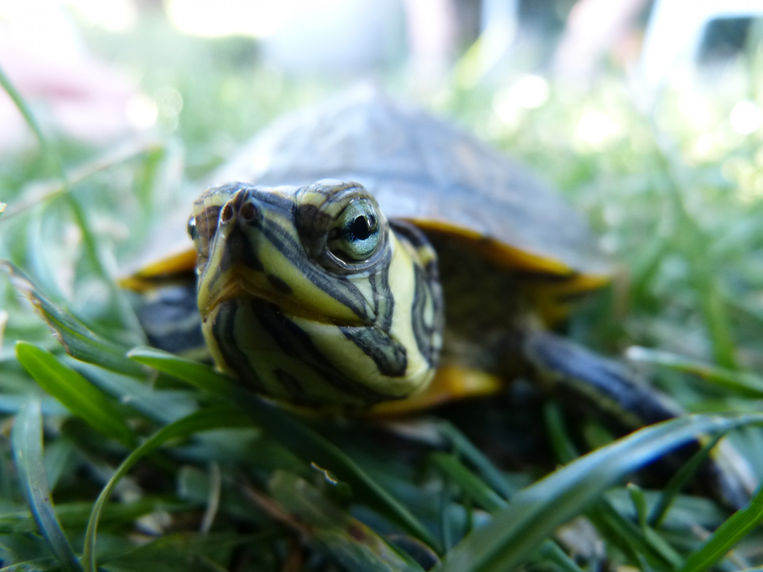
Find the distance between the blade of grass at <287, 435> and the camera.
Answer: Approx. 5.4 centimeters
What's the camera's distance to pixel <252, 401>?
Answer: Approx. 5.4 centimeters
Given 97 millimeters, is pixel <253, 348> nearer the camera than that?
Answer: Yes
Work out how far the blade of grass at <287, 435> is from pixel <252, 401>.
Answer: Approx. 0.5 centimeters
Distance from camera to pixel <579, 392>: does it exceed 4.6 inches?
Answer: No
